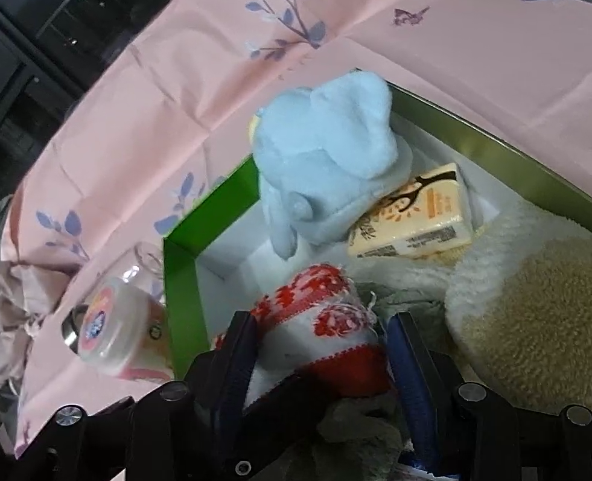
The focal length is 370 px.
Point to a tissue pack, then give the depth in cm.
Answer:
[412, 218], 20.2 cm

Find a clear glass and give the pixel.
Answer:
(140,266)

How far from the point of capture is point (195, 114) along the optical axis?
574 millimetres

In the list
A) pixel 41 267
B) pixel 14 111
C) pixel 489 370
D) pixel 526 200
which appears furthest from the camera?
pixel 14 111

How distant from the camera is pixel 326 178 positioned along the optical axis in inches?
7.77

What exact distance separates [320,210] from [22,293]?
0.747 metres

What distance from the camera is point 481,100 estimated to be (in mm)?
266

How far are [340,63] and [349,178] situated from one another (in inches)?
11.73

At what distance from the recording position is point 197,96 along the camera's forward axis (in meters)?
0.557

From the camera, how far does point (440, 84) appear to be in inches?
11.95

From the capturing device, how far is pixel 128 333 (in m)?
0.210

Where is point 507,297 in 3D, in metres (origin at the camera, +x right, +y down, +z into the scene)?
(0.065, 0.018, 0.101)

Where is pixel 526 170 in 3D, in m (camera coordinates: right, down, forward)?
(0.098, -0.030, 0.136)

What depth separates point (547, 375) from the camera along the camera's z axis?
0.272 ft

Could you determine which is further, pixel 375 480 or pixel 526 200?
pixel 526 200

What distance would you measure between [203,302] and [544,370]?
233 millimetres

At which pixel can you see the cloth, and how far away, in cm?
(321, 326), 12.0 cm

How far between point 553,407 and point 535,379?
10 mm

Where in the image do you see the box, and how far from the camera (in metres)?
[183,296], 0.255 metres

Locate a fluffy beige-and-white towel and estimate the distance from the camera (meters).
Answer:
(557,326), 0.086 meters

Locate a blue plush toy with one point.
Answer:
[327, 151]

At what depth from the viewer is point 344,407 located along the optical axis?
114 millimetres

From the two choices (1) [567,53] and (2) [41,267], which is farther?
(2) [41,267]
